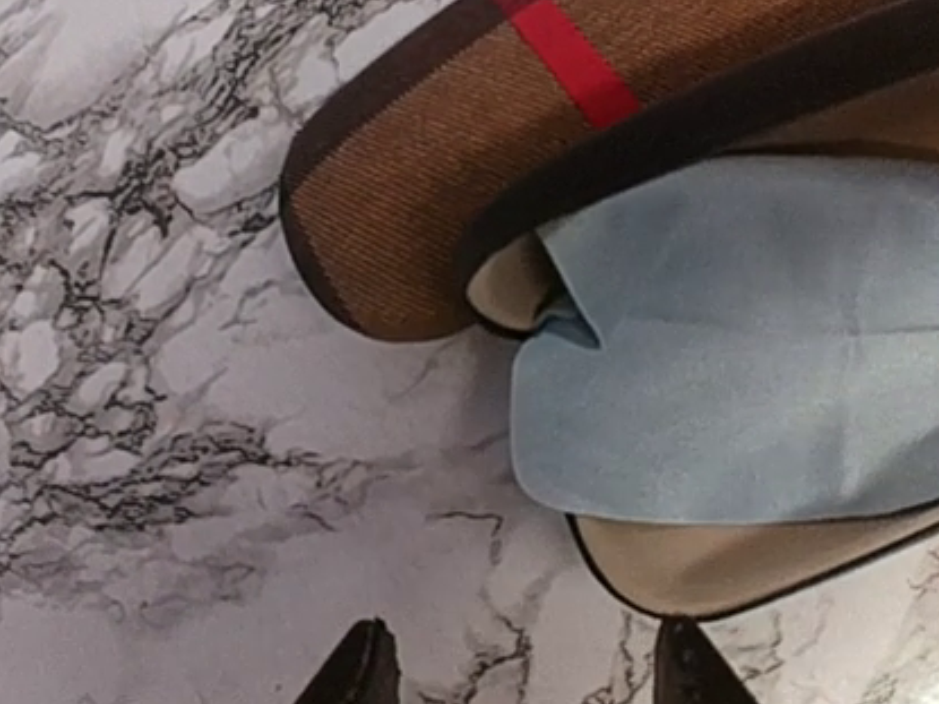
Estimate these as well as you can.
Quick one: gripper-relative move to the light blue cloth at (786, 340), all three components? (Unit: mm)
49 mm to the right; 16 mm up; 54 mm forward

